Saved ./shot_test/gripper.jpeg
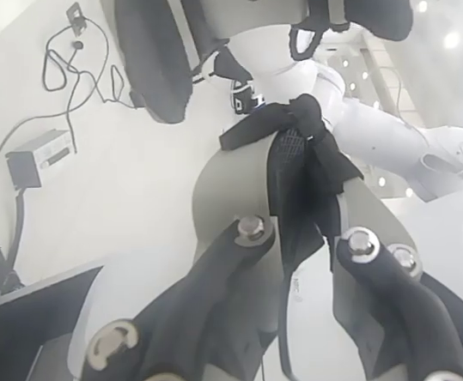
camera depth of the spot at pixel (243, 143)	12.5 cm
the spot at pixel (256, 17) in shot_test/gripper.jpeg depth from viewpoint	19.1 cm
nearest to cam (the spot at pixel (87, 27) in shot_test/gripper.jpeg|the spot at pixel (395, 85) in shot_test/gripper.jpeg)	the spot at pixel (87, 27) in shot_test/gripper.jpeg
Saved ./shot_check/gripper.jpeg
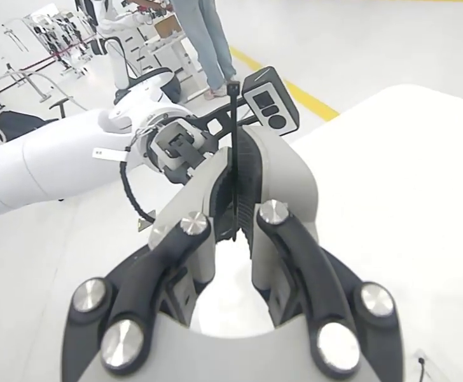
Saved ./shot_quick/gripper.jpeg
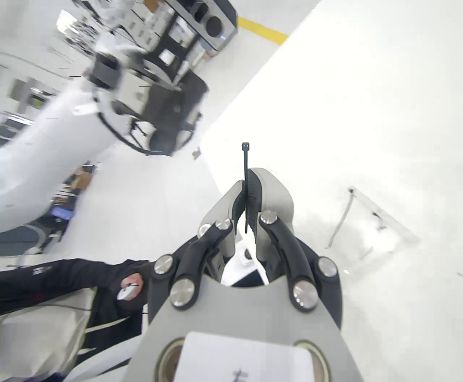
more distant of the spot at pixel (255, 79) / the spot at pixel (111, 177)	the spot at pixel (111, 177)
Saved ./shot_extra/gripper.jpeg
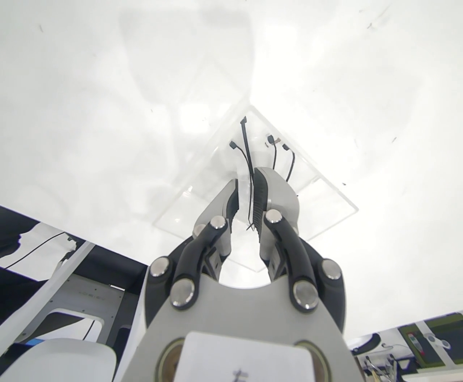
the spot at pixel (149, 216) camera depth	15.3 cm
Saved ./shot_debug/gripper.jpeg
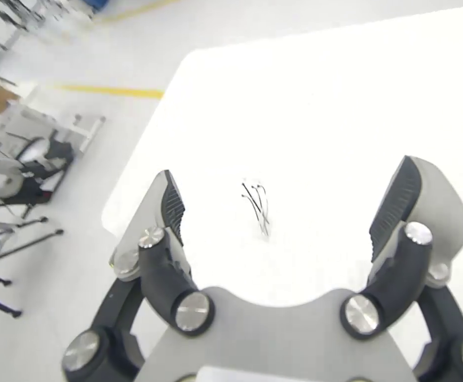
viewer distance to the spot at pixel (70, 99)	352.2 cm
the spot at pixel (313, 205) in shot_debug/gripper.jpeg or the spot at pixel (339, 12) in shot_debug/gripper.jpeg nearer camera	the spot at pixel (313, 205) in shot_debug/gripper.jpeg
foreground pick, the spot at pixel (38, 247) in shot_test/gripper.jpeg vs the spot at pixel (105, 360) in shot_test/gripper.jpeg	the spot at pixel (105, 360) in shot_test/gripper.jpeg
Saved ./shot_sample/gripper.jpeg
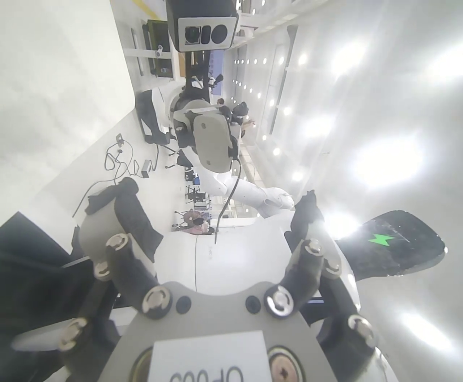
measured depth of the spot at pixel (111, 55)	44.4 cm
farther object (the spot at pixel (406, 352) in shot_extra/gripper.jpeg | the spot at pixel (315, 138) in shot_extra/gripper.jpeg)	the spot at pixel (406, 352) in shot_extra/gripper.jpeg
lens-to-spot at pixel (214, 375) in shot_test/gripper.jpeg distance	7.2 cm
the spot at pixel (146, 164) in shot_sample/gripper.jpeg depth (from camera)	237.5 cm
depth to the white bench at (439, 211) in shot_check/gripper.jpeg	39.8 cm
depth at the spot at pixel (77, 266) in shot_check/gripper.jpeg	176.5 cm
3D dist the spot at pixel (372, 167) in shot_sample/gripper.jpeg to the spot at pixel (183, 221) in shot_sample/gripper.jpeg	435.5 cm
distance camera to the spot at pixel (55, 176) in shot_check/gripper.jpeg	33.0 cm
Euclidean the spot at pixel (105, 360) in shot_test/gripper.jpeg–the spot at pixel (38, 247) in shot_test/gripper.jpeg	172.2 cm
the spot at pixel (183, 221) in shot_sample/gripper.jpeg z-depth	396.1 cm
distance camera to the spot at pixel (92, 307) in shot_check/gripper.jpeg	7.4 cm
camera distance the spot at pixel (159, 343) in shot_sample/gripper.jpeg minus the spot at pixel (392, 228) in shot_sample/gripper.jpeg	-43.9 cm
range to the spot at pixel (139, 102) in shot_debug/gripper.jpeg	239.0 cm
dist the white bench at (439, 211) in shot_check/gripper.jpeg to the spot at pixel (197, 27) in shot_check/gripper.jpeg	198.2 cm
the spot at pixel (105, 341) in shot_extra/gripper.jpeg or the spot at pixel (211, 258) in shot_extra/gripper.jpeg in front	the spot at pixel (211, 258) in shot_extra/gripper.jpeg
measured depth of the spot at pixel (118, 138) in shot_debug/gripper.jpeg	238.3 cm
